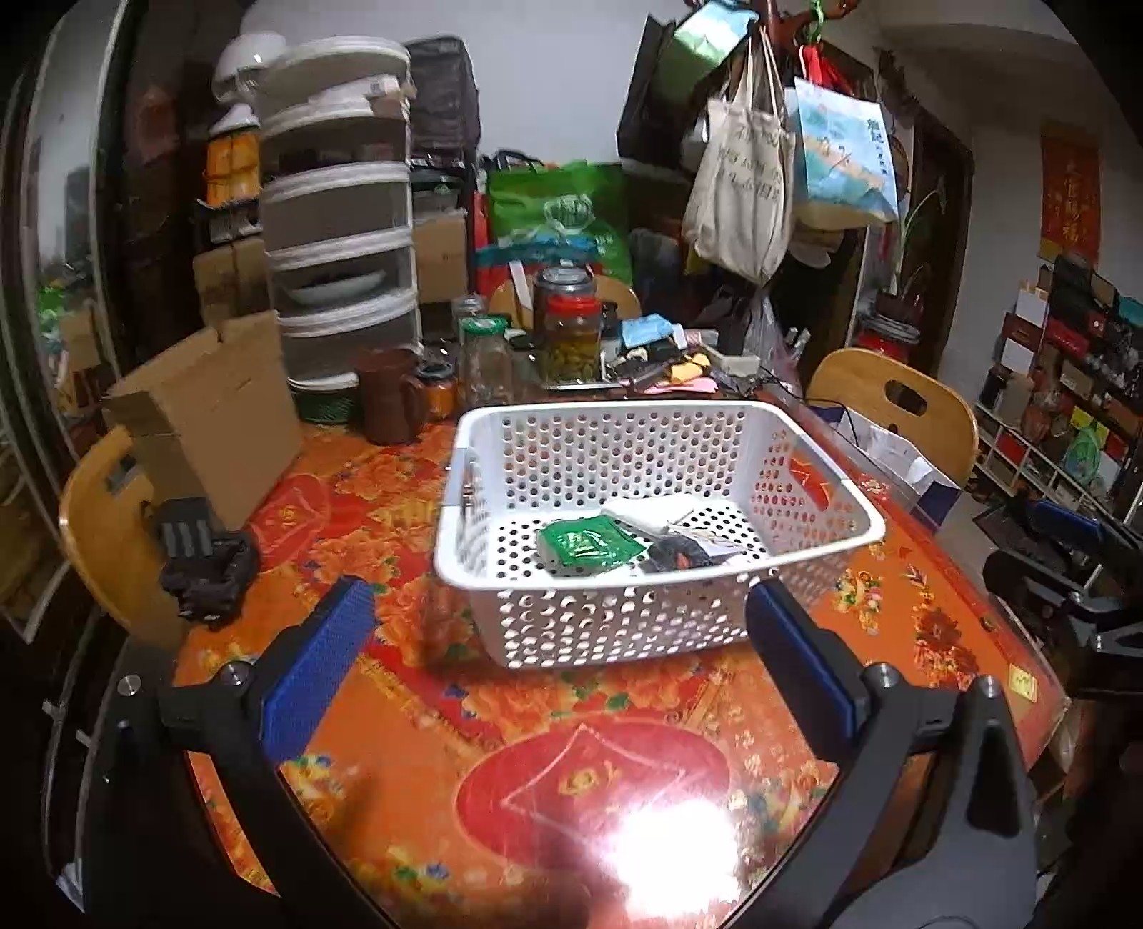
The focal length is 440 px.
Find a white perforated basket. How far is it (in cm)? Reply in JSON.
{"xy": [526, 466], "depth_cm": 41.4}
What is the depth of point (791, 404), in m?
0.699
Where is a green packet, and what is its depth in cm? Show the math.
Location: (577, 543)
Endpoints: (541, 549), (632, 538)
Span in pixels = √((632 - 541)² + (549 - 538)²) = 92 px
Actual span ≈ 7.9 cm
Depth = focal length · actual span / span in pixels = 440 · 7.9 / 92 = 37.8 cm
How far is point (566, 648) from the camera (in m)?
0.267
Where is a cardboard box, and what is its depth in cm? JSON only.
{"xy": [438, 240], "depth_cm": 89.7}
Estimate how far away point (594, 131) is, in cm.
115.9
